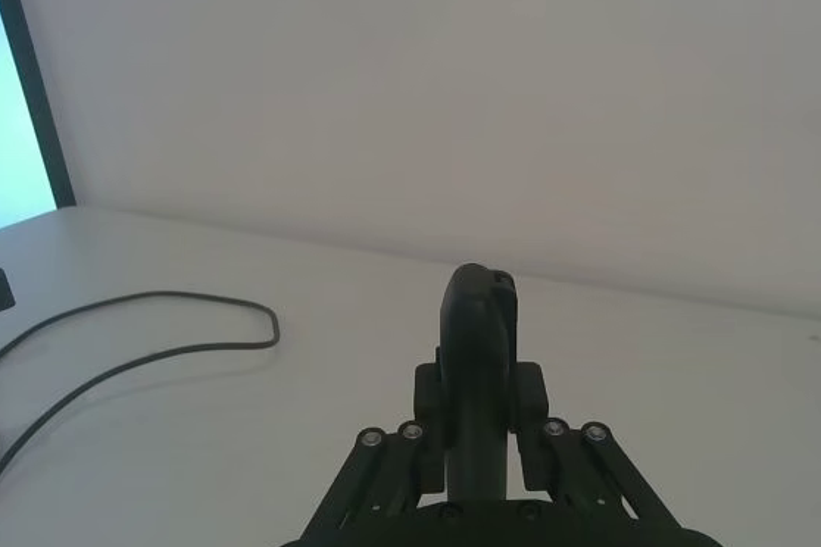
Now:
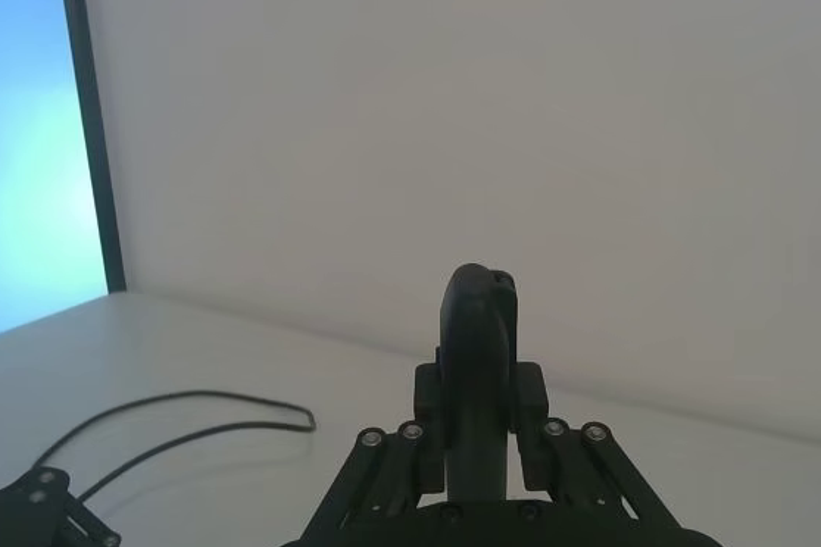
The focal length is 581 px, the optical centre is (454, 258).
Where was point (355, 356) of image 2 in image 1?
[321, 260]
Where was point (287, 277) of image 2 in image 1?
[246, 183]
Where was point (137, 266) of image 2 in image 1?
[86, 181]
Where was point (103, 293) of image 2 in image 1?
[51, 208]
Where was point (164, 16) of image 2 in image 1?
out of view
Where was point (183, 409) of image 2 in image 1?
[139, 316]
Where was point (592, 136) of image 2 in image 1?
[563, 7]
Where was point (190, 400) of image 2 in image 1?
[147, 307]
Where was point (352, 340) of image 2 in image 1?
[318, 245]
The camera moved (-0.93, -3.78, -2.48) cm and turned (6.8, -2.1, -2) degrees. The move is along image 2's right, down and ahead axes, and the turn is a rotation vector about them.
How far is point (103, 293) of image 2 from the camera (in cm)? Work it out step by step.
In image 1: (51, 208)
Lens distortion: small
Corrected for the turn = (51, 208) rotated by (-6.8, 2.1, 2) degrees = (84, 264)
Shift in y = 264 - 293 = -29 px
Pixels from centre = 264 - 258 = 6 px
Depth = (focal length * move down - pixels from centre * move ahead) / shift = (581 * (-3.78) - 6 * (-2.48)) / (-29) = (-2196.18 - (-14.88)) / (-29) = -2181.3 / (-29) = 75.2 cm
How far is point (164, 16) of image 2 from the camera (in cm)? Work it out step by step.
In image 1: out of view, so can't triangulate
Estimated depth: about 64.6 cm
